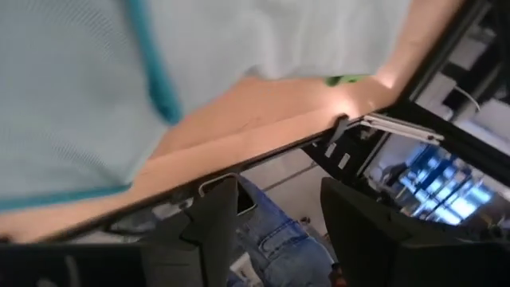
Sideways distance, fingertips to the teal hem at (9, 204)? A rough figure will do.
Answer: Left 0.14 m
